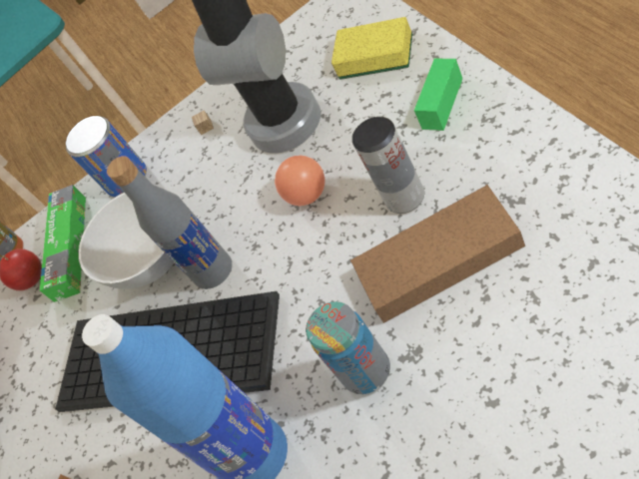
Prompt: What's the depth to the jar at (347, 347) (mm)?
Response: About 866 mm

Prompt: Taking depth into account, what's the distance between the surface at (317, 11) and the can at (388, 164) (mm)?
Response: About 468 mm

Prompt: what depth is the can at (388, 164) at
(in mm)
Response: About 982 mm

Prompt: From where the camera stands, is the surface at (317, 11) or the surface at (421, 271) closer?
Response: The surface at (421, 271)

